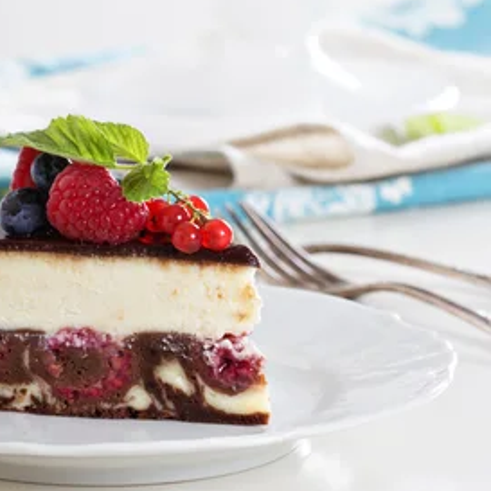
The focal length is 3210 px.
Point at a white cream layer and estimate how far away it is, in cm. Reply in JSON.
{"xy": [89, 292], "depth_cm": 82.4}
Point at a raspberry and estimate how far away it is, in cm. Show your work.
Position in the image: (94, 207)
Edges: (53, 187), (141, 231)
Size in the image = √((141 − 53)² + (231 − 187)²) = 98 px
Actual size ≈ 2.5 cm
Distance from the camera = focal length × actual size ÷ size in the image = 3210 × 2.5 ÷ 98 = 81.9 cm
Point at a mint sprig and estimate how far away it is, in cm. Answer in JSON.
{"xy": [94, 151], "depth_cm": 82.2}
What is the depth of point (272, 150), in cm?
104.4
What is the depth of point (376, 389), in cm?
79.6
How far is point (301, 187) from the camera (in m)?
1.026
